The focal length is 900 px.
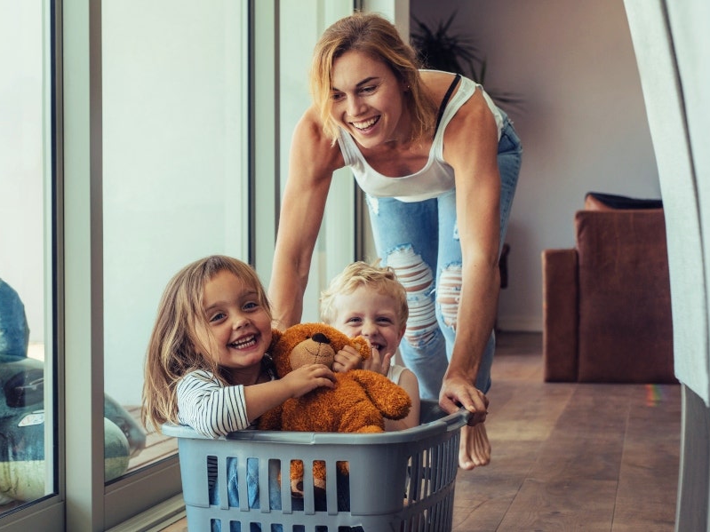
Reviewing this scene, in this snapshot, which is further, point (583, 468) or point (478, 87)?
point (583, 468)

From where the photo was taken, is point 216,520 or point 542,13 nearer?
point 216,520

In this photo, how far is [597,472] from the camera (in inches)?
91.0

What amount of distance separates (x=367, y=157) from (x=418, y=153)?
0.10m

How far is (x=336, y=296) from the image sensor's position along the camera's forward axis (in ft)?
5.46

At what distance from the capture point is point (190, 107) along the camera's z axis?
2238 millimetres

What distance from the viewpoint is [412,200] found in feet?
6.44

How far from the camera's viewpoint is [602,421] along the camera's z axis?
3.10 metres

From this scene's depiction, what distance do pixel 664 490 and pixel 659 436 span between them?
29.9 inches

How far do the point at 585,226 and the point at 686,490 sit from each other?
10.9 ft

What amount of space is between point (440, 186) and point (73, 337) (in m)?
0.77

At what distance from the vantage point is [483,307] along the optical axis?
5.10 ft

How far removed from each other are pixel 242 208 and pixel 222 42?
474 millimetres

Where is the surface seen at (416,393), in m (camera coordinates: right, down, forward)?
(0.10, 0.20, 1.44)

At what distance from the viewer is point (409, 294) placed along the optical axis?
2.00m

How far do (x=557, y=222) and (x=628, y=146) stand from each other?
2.44ft

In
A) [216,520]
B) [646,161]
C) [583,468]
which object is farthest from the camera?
[646,161]

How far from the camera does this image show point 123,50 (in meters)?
1.90

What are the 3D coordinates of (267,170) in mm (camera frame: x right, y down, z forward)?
(-259, -285, 2683)

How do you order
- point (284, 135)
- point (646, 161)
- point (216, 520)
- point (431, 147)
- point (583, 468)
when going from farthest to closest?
point (646, 161), point (284, 135), point (583, 468), point (431, 147), point (216, 520)

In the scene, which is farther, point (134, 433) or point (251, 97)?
point (251, 97)

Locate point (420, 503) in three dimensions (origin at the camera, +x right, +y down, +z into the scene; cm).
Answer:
(8, 30, 114)

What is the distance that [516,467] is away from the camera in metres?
2.36
